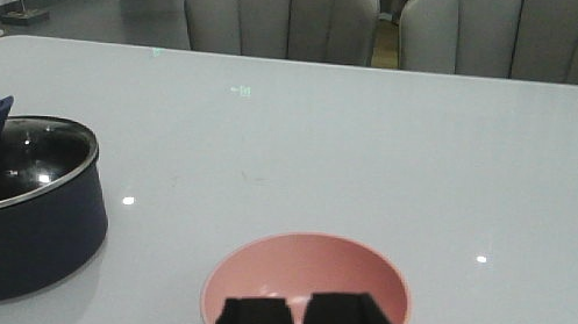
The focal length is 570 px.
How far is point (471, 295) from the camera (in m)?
0.450
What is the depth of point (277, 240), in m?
0.418
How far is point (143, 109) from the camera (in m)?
0.791
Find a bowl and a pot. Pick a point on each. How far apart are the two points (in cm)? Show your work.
Bowl: at (290, 266), depth ≈ 42.2 cm
Pot: at (11, 207), depth ≈ 40.5 cm
Gap across the image ≈ 20.1 cm
Depth gap = 42.2 - 40.5 = 1.7 cm
Straight-line distance = sqrt(gap across the image^2 + depth gap^2) = sqrt(20.1^2 + 1.7^2) = 20.2 cm
